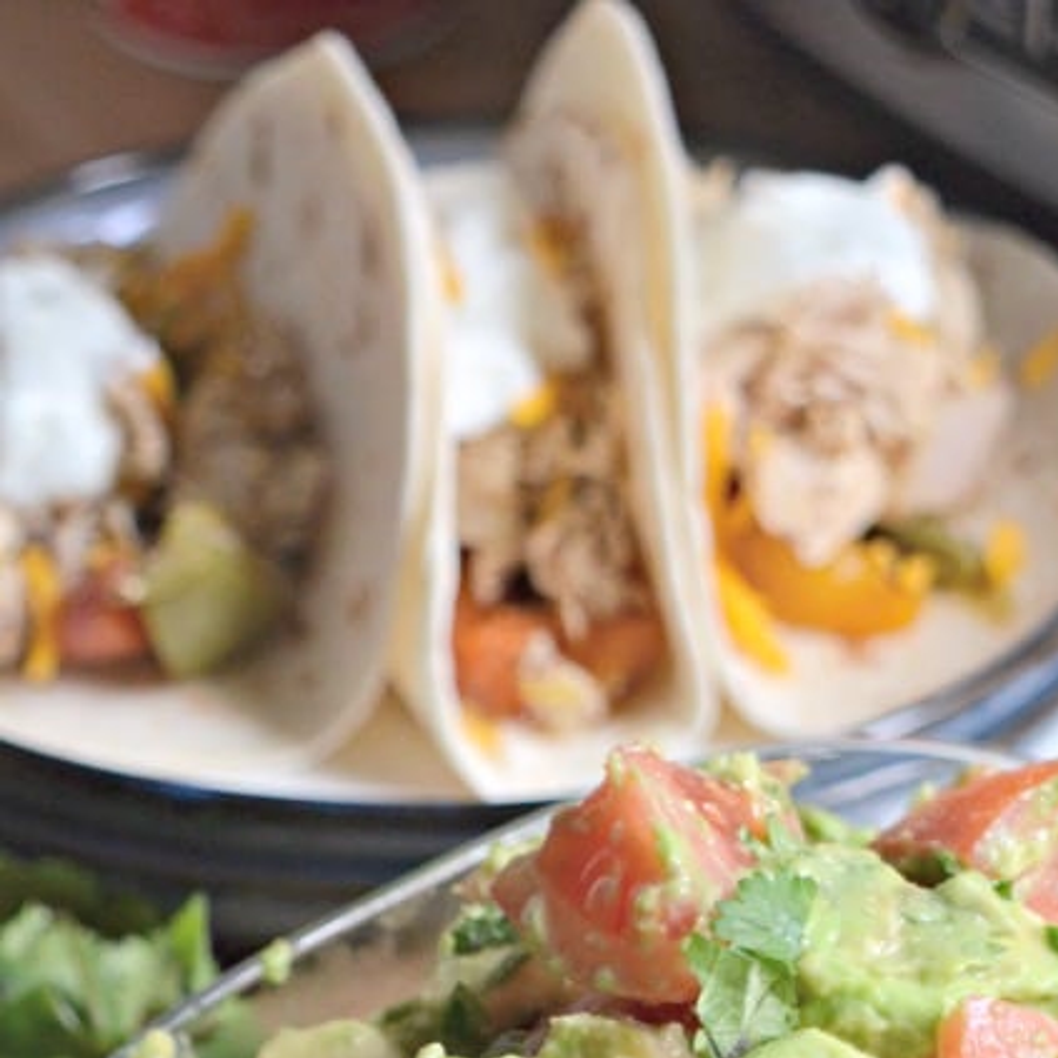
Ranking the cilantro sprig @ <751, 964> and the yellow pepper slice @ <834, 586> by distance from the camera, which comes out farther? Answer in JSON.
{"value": "yellow pepper slice"}
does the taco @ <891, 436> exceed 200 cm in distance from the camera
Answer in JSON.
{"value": false}
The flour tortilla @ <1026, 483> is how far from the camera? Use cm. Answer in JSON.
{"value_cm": 74}
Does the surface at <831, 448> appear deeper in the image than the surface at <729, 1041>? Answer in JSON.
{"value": true}
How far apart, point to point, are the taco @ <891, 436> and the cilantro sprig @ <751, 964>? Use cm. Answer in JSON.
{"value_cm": 28}
